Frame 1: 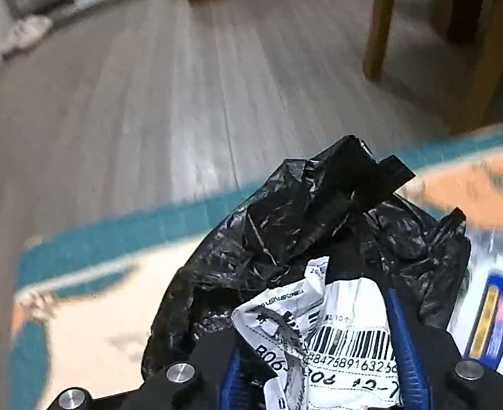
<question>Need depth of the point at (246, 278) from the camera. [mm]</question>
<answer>133 millimeters</answer>
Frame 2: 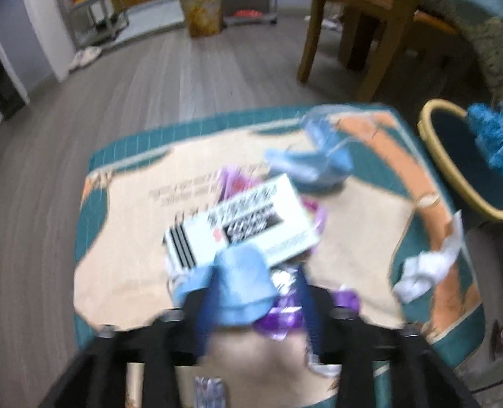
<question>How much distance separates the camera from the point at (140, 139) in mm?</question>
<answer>298 millimeters</answer>
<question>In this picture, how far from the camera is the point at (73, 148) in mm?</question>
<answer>655 millimeters</answer>
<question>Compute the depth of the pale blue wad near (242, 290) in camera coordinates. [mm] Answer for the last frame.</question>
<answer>146 millimeters</answer>
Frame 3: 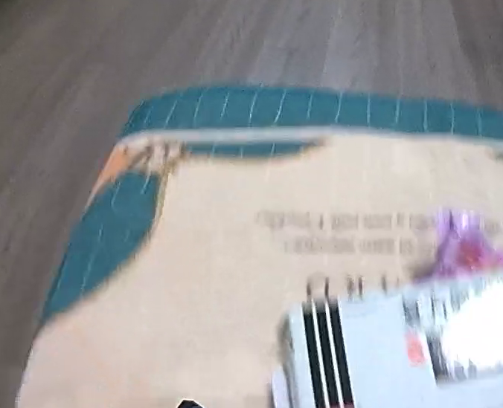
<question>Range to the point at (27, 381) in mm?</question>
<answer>217 millimeters</answer>
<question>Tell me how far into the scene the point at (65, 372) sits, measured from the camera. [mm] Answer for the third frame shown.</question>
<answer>216 millimeters</answer>
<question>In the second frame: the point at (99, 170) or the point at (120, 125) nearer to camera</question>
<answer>The point at (99, 170)</answer>
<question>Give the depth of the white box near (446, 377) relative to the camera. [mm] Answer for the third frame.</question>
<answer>153 millimeters</answer>
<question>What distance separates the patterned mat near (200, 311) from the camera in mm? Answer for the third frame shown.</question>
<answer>226 millimeters</answer>
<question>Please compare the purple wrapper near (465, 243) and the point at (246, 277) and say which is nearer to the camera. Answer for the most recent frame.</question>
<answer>The purple wrapper near (465, 243)</answer>
